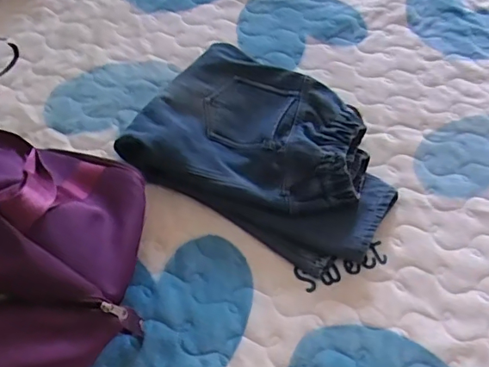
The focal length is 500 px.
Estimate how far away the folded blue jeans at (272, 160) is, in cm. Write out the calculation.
Opposite edges: (151, 99), (375, 232)
Real size ≈ 39.3 cm
Size in pixels = √((375 - 151)² + (232 - 99)²) = 261 px
Distance from the camera = focal length · real size / size in pixels = 500 · 39.3 / 261 = 75.3 cm
